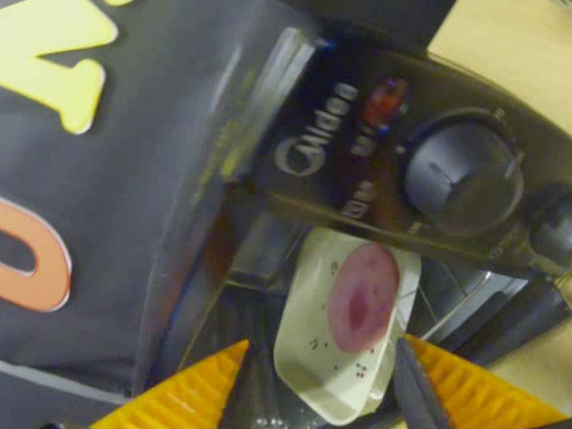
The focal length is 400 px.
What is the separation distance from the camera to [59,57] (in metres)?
0.444

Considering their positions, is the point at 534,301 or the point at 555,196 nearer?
the point at 555,196

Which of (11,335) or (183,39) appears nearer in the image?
(183,39)

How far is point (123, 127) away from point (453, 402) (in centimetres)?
53.7

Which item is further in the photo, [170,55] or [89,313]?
[89,313]

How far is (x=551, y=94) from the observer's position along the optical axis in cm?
21.8

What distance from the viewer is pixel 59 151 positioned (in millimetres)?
515

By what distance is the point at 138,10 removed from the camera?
428 millimetres

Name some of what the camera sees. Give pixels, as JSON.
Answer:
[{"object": "oven", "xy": [387, 160]}]

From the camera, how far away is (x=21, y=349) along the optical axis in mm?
773

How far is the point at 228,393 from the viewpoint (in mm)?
108

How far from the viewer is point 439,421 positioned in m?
0.084

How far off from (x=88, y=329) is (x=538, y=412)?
86.3 cm

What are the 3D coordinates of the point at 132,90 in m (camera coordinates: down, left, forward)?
(-0.187, 0.212, 0.478)

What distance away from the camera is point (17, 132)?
0.484 meters

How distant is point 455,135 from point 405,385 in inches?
3.77

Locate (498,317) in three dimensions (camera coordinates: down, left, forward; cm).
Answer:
(6.9, -12.0, 19.3)

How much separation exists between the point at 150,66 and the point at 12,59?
8.97 inches
